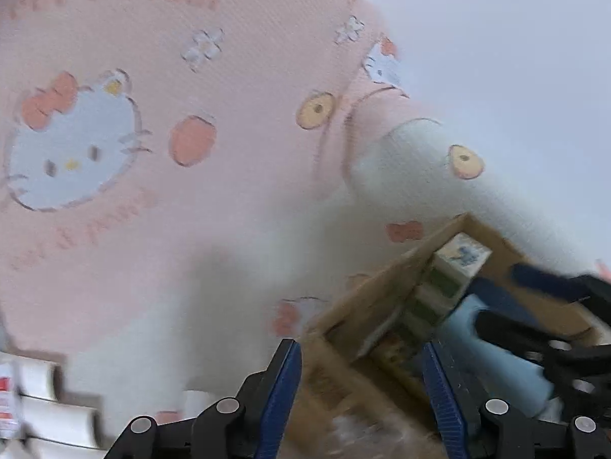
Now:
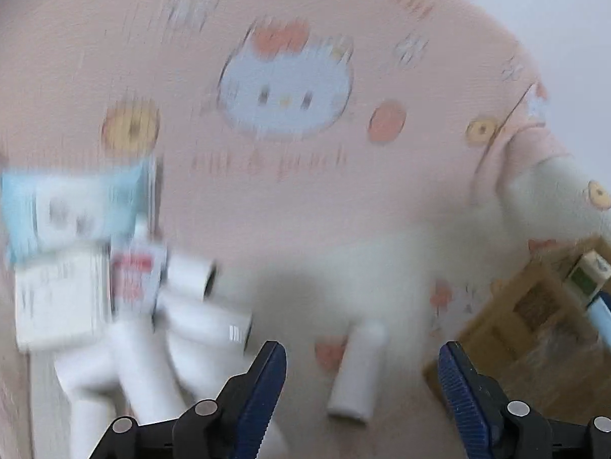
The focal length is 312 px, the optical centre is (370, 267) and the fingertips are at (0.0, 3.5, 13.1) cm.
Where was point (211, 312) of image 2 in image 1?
[64, 413]
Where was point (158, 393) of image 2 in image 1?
out of view
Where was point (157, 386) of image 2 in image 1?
out of view
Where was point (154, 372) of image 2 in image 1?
out of view
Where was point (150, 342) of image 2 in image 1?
out of view
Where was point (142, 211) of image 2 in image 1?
out of view
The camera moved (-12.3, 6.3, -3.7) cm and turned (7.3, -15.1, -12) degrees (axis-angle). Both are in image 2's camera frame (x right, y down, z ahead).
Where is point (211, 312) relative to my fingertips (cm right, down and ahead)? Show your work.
Match in image 1: (64, 413)
Lens distortion: too large to triangulate
Estimated depth ≈ 24.0 cm
Right of the camera ≈ -13.6 cm
Down from the camera ≈ 3.8 cm
From the fingertips = (right, down, depth) - fingertips = (-13.6, 3.8, 24.0) - (0.0, 3.5, 13.1) = (-13.6, 0.3, 10.9) cm
Between the fingers? no
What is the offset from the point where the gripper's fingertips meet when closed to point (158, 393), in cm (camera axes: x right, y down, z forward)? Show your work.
Match in image 1: out of view, so can't triangulate
Estimated depth ≈ 17.2 cm
Right of the camera ≈ -15.2 cm
Down from the camera ≈ 9.0 cm
From the fingertips = (right, down, depth) - fingertips = (-15.2, 9.0, 17.2) - (0.0, 3.5, 13.1) = (-15.2, 5.5, 4.1) cm
Between the fingers? no
